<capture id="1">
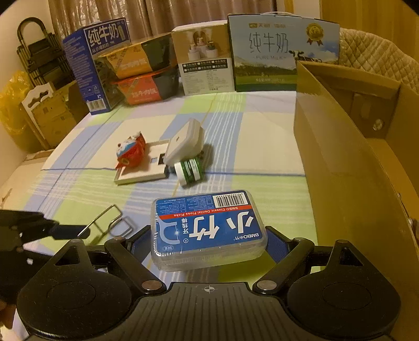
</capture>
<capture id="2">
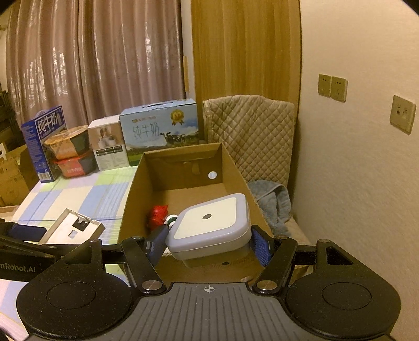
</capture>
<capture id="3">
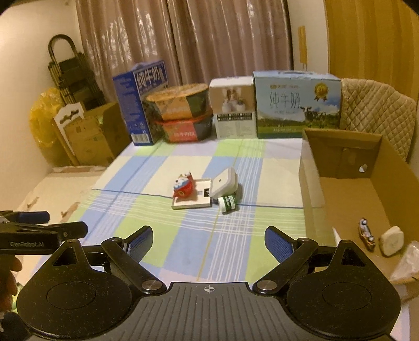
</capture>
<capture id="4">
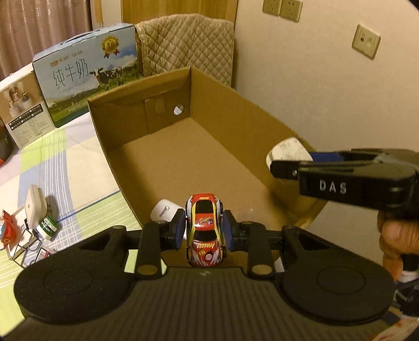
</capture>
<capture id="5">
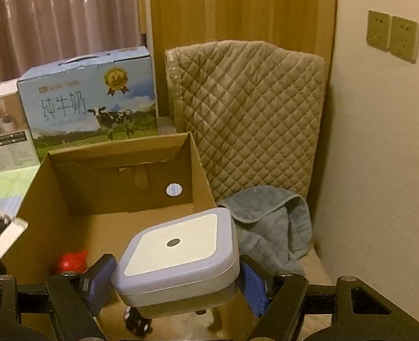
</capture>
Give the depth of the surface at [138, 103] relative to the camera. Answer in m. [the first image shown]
0.489 m.
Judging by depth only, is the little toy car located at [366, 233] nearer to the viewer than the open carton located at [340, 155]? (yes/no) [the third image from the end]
Yes.
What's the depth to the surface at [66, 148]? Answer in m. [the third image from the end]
1.200 m.
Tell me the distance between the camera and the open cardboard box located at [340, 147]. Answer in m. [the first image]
0.123 m.
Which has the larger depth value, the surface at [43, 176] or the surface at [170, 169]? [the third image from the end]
The surface at [43, 176].
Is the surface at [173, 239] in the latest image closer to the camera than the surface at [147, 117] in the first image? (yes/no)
Yes.
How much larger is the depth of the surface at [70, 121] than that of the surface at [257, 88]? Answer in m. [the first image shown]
0.483 m.
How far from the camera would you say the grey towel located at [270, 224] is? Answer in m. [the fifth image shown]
0.743 m.
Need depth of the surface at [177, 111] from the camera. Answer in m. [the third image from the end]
0.568 m.
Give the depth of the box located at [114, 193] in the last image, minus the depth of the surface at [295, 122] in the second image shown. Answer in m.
-0.474 m.
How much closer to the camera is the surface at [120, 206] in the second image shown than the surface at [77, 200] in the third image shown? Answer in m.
0.451 m.
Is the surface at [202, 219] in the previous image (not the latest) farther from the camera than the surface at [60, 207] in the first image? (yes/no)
No.
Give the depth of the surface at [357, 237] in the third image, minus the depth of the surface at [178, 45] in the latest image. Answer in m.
-0.376 m.
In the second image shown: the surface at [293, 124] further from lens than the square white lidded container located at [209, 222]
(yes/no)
Yes.
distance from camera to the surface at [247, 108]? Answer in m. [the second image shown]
0.773 m.
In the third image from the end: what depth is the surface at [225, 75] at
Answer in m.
1.385 m.
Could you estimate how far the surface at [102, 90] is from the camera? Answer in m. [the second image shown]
1.310 m.
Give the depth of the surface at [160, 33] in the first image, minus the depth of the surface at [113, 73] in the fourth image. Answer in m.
0.612 m.
